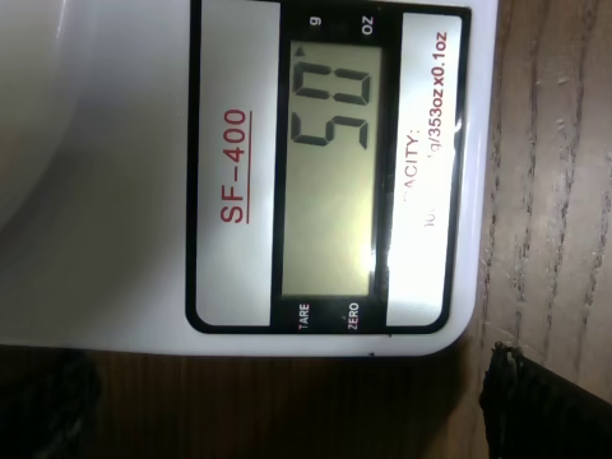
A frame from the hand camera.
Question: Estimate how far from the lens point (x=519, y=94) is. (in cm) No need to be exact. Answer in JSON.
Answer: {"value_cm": 10}

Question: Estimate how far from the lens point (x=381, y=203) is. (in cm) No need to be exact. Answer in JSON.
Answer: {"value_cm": 9}

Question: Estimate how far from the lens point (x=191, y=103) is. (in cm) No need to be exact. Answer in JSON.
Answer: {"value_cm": 8}

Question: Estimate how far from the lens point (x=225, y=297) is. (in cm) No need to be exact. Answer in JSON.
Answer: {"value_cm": 9}

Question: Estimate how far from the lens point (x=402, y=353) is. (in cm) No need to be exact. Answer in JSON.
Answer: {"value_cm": 9}

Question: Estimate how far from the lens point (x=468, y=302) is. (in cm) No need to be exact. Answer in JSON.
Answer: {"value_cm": 9}

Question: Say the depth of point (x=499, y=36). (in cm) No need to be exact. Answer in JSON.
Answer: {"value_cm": 10}

